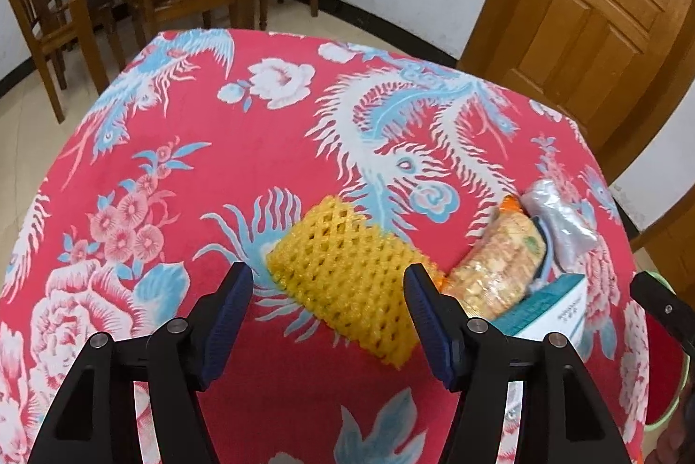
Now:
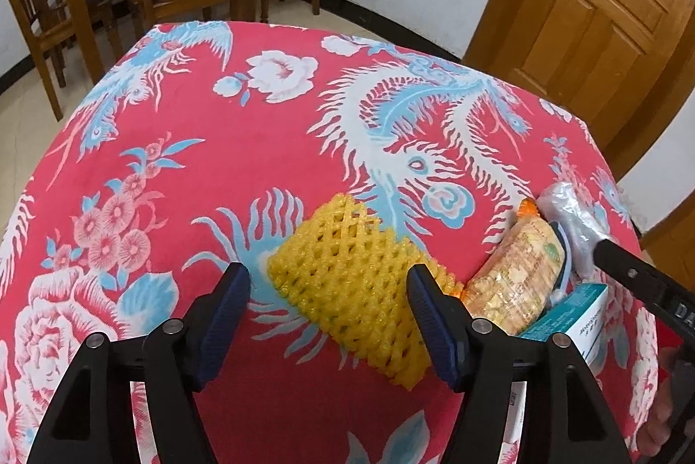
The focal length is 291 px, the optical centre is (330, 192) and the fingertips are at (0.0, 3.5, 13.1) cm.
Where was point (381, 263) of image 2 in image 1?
[368, 256]
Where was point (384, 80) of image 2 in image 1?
[377, 85]
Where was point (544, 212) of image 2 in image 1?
[527, 208]
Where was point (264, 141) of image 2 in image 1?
[264, 145]
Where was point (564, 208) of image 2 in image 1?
[545, 204]
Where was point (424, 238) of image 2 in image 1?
[409, 232]
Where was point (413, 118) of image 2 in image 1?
[403, 121]
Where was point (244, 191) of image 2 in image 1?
[248, 190]
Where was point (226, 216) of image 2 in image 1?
[231, 212]
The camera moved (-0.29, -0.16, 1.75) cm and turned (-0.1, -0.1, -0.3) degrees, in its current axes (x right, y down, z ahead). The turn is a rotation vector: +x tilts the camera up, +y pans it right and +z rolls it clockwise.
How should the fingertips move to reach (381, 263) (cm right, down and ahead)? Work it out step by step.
Match in image 1: (368, 256)
Lens distortion: too large to triangulate
Depth ≈ 12.2 cm
Right of the camera = (x − centre x) × depth ÷ focal length = (381 − 330) × 12.2 ÷ 291 = 2.1 cm
Down from the camera = (y − centre y) × depth ÷ focal length = (263 − 192) × 12.2 ÷ 291 = 3.0 cm
From the fingertips = (right, down, depth) − fingertips = (2.1, 3.0, 12.2) − (0.0, 3.5, 13.1) = (2.1, -0.5, -0.9) cm
If I closed now, would that point be between the fingertips? maybe
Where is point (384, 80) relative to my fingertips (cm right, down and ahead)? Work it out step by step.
Match in image 1: (377, 85)
Lens distortion: small
Corrected for the turn = (377, 85) rotated by (0.1, 0.1, 0.3) degrees = (378, 85)
Disparity in x = 378 − 384 = -6 px, too small to triangulate
Depth ≈ 22.9 cm
Right of the camera ≈ 4.5 cm
Down from the camera ≈ -9.5 cm
From the fingertips = (right, down, depth) − fingertips = (4.5, -9.5, 22.9) − (0.0, 3.5, 13.1) = (4.5, -13.0, 9.8) cm
If I closed now, would that point be between the fingertips? no
